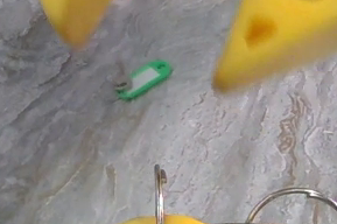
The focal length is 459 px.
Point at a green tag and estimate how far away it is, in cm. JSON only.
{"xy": [146, 78], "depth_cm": 36.2}
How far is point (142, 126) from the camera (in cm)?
33.4
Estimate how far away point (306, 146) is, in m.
0.301
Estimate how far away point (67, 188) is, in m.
0.307
